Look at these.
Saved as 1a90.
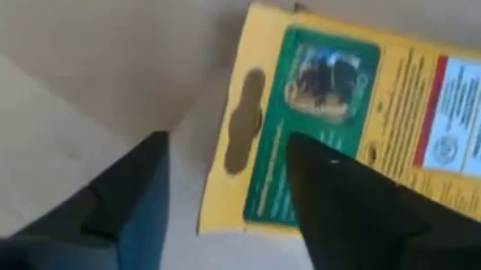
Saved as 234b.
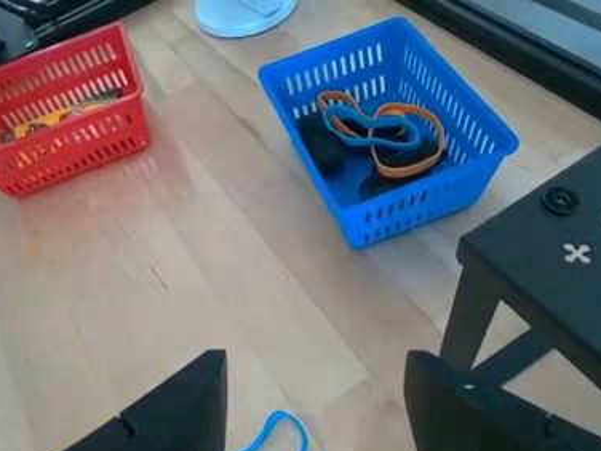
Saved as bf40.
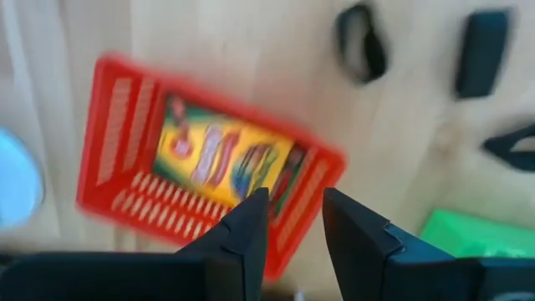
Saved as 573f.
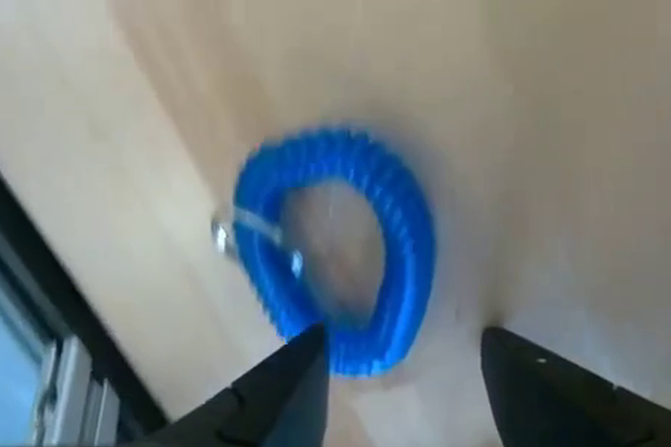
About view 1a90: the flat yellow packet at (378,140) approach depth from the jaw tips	1.8 cm.
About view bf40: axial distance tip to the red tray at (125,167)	9.8 cm.
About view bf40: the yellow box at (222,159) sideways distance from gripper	Left 4.8 cm.
